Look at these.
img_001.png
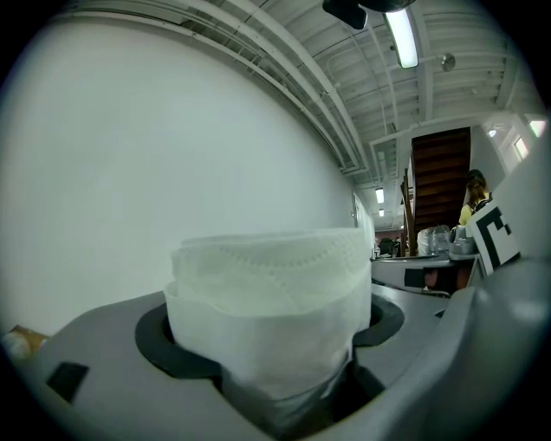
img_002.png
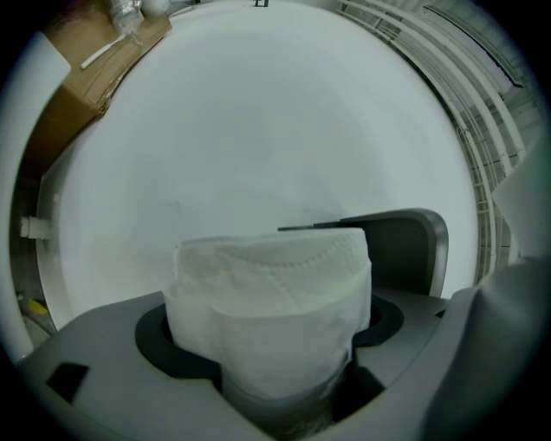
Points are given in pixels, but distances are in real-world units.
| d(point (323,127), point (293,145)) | 66 mm. |
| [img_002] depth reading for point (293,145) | 159 mm. |
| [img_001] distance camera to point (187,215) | 505 mm. |
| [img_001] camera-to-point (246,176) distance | 759 mm. |
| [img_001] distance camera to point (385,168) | 2189 mm. |
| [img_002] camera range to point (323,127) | 170 mm. |
